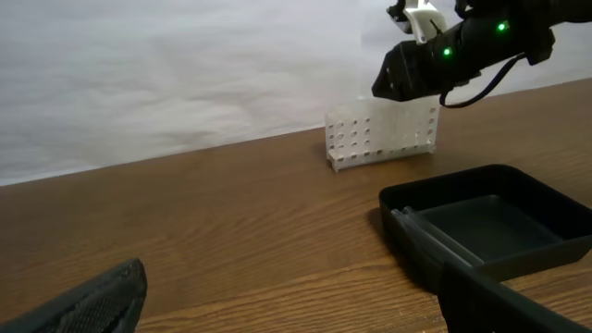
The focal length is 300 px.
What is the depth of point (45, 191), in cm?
54.5
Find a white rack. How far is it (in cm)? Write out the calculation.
Location: (379, 129)
Opposite edges: (325, 140), (438, 118)
Span in the image = √((438 - 325)² + (140 - 118)²) = 115 px
Physical span ≈ 18.6 cm
Depth = focal length × physical span / span in the image = 300 × 18.6 / 115 = 48.5 cm
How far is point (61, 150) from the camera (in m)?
0.573
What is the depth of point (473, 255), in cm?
31.0
